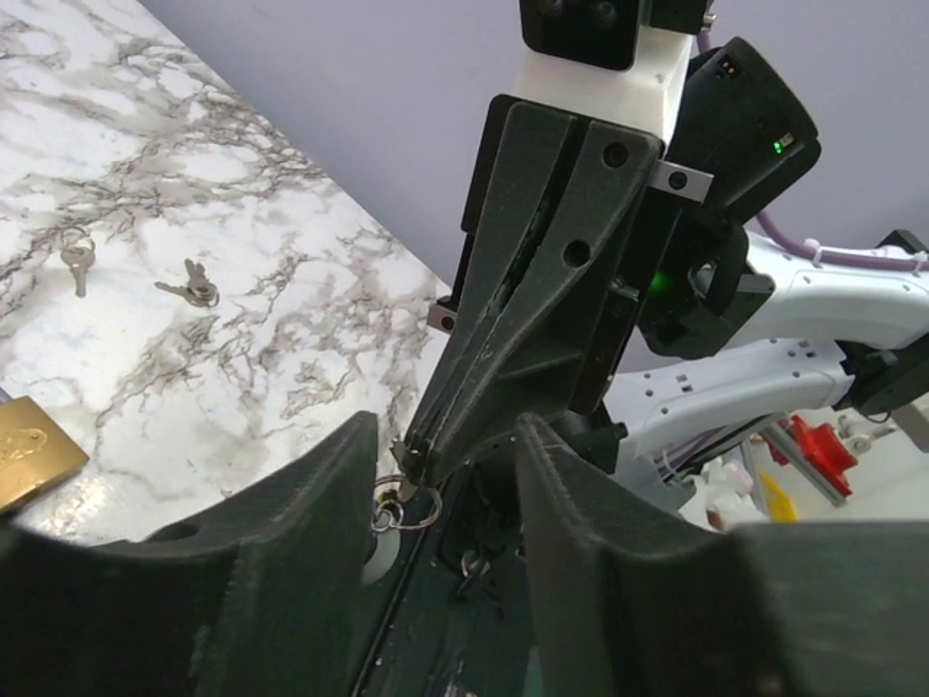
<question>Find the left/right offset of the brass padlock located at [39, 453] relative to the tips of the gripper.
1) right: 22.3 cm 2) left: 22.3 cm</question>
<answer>2)</answer>
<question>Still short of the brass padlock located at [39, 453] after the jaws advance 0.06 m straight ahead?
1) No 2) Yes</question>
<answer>2)</answer>
